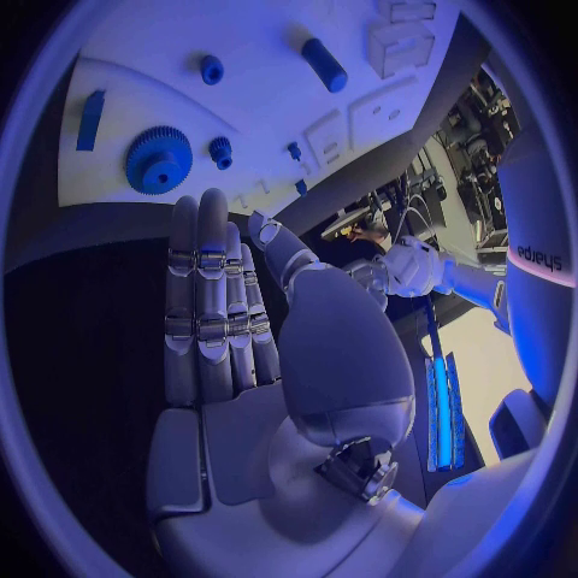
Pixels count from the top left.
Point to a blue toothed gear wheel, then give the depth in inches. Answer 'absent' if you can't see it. (159,159), 3.5 inches
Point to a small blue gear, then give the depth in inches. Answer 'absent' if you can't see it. (220,151), 4.8 inches
